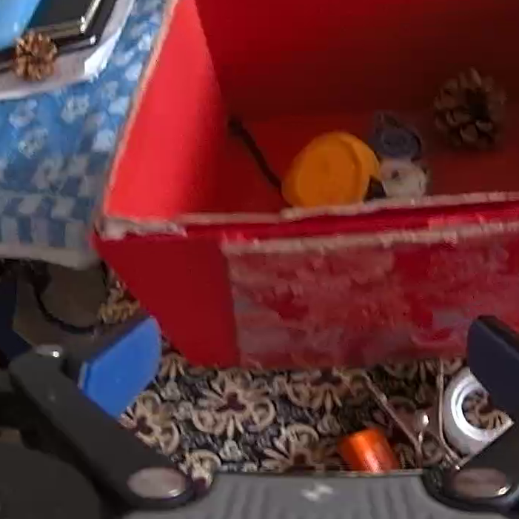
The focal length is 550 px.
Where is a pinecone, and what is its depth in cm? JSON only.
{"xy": [468, 109], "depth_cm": 33.4}
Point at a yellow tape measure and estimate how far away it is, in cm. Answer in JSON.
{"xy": [330, 169], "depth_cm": 31.2}
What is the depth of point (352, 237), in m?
0.173
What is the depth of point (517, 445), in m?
0.067
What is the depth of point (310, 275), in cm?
19.2
